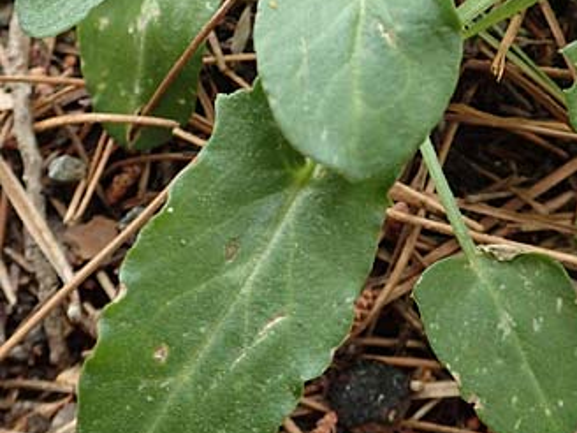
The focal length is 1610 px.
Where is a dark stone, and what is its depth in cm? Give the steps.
Location: (370, 393)
Edges: (329, 400), (409, 388)
Apparent size = sqrt((409 - 329)^2 + (400 - 388)^2) = 81 px
Real size: about 1.3 cm
Distance from the camera = focal length * real size / apparent size = 1610 * 1.3 / 81 = 25.8 cm
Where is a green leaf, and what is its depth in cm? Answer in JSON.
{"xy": [222, 312], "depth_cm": 24.7}
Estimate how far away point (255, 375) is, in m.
0.24
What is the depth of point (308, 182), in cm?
25.5
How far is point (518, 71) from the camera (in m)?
0.29
